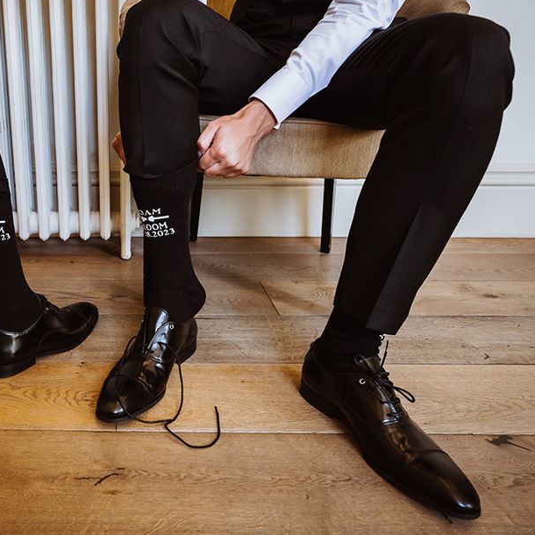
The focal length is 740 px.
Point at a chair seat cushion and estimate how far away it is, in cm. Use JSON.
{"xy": [314, 149], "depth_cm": 122.9}
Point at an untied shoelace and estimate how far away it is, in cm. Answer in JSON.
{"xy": [179, 409], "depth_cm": 105.7}
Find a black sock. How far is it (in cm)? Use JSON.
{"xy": [169, 243], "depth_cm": 107.2}
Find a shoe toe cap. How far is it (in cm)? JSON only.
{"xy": [445, 485], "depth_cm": 88.5}
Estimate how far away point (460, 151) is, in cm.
92.5
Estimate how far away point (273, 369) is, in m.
1.168
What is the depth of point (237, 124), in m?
1.033
